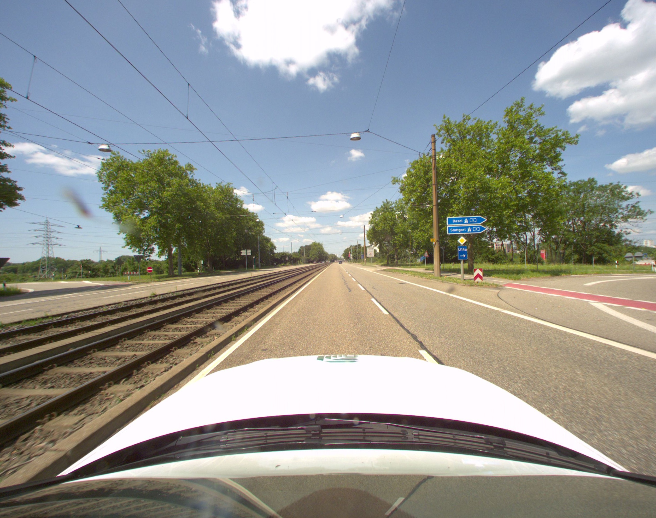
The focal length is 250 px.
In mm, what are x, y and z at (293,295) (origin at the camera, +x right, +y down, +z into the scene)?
(-1474, 1591, 11121)

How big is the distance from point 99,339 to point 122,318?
1.94 meters

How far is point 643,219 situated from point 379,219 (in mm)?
41316

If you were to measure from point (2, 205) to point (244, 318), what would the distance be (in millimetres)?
27642

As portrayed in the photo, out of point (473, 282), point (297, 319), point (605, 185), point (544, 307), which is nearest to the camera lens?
point (297, 319)

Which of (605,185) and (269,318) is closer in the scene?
(269,318)

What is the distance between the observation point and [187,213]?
33.0 meters

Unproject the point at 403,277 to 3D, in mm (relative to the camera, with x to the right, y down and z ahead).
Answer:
(6554, 1601, 21684)

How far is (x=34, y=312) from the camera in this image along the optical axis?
9683mm

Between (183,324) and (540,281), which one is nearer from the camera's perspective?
(183,324)

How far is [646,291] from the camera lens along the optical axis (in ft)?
36.1

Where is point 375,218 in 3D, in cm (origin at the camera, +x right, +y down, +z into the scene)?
(996, -843, 5292)

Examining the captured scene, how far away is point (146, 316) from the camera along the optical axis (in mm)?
7359

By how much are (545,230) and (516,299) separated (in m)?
19.9

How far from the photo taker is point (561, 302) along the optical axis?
27.4 feet

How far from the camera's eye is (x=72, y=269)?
52.1 metres

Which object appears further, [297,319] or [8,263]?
[8,263]

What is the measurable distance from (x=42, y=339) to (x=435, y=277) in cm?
1977

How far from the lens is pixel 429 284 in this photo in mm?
15387

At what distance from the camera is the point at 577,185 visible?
42.7 metres

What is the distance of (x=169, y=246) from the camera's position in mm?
36255

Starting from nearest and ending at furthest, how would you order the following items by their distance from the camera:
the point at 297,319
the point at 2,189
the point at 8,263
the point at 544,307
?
the point at 297,319
the point at 544,307
the point at 2,189
the point at 8,263

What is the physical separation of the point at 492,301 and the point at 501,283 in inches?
311
